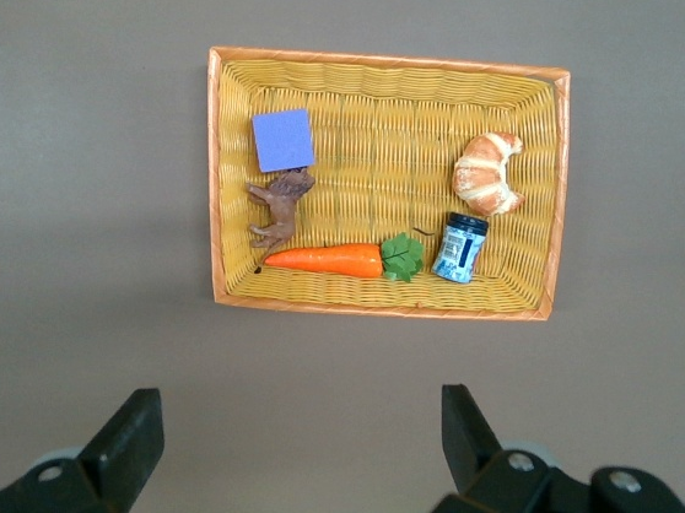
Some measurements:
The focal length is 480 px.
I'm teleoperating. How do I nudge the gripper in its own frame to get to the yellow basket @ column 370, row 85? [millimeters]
Move the gripper 54 millimeters to the right, 169 millimeters up and 398 millimeters forward.

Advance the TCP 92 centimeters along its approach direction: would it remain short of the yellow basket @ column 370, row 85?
no

